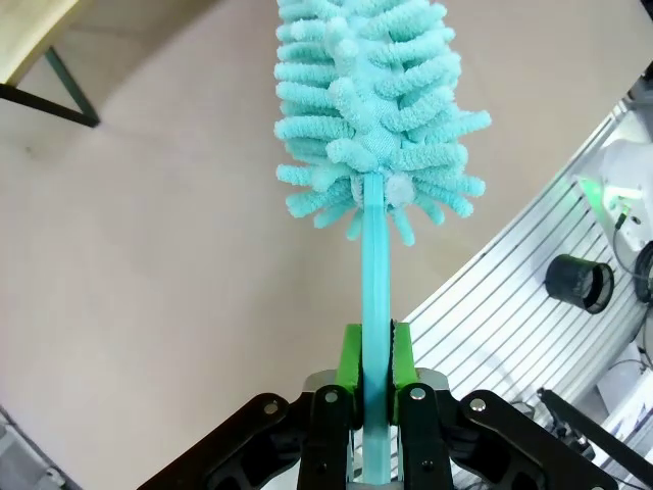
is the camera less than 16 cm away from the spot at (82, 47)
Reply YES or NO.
NO.

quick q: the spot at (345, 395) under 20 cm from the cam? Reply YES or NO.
YES.

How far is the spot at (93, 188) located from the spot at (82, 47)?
About 16.7 cm.

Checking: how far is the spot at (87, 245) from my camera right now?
About 33.9 cm.

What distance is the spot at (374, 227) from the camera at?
About 12.7 cm.

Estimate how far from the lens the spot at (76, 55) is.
About 30.6 cm.

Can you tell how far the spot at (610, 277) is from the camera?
About 46.6 cm.

